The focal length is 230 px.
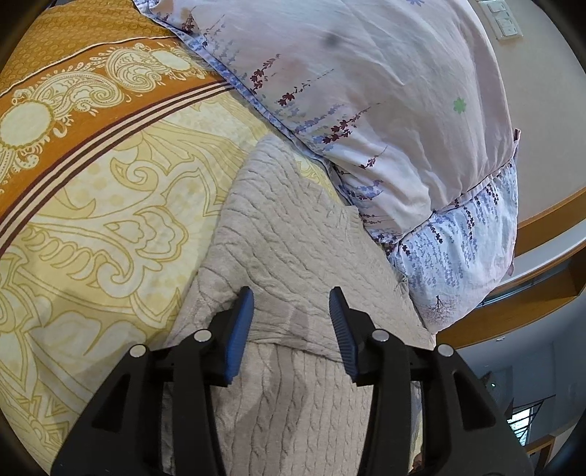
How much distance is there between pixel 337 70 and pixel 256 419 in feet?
0.892

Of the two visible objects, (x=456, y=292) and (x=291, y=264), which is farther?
(x=456, y=292)

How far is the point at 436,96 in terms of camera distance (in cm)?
17.0

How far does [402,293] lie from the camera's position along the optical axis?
1.207ft

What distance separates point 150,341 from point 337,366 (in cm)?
14.4

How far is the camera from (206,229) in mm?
127

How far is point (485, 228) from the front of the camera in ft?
1.080

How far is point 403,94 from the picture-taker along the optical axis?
0.576 feet

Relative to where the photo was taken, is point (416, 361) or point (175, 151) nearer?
point (416, 361)

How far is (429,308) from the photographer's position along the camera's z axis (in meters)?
0.422

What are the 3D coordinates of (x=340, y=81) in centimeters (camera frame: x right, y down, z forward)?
(4.7, -15.2, 17.4)

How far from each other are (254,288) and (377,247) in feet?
0.871

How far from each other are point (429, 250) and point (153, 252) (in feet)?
1.308

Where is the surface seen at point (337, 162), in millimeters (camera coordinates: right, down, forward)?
(56, -94, 259)

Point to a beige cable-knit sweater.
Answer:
(293, 238)

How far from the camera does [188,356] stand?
2.52 inches

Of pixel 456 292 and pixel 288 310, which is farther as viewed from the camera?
pixel 456 292

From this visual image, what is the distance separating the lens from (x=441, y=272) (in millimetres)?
363
